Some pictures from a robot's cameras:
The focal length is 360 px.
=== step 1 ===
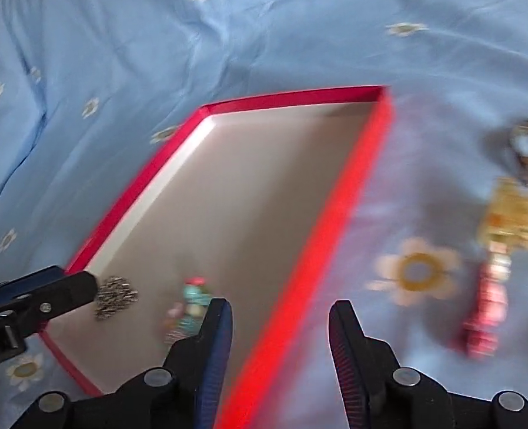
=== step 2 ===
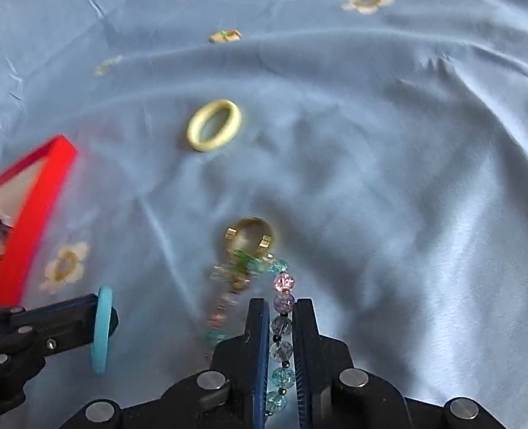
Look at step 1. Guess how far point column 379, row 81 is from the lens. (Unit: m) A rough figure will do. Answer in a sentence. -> The z-distance from the camera to point column 379, row 81 is 0.29m.
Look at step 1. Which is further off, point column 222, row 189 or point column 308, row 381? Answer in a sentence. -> Of point column 222, row 189 and point column 308, row 381, the more remote from the camera is point column 222, row 189.
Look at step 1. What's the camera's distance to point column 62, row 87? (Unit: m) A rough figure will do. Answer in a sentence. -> The depth of point column 62, row 87 is 0.71m.
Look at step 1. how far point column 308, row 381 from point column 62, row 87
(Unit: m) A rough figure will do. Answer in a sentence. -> Going straight from point column 308, row 381 to point column 62, row 87 covers 0.82m.
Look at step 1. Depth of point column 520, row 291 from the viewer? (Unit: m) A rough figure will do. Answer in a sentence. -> From where the picture was taken, point column 520, row 291 is about 0.14m away.
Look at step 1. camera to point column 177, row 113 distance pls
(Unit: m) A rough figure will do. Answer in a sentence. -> The distance between the lens and point column 177, row 113 is 0.48m.
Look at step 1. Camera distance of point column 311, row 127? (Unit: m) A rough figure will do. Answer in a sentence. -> Point column 311, row 127 lies at roughly 0.31m from the camera.
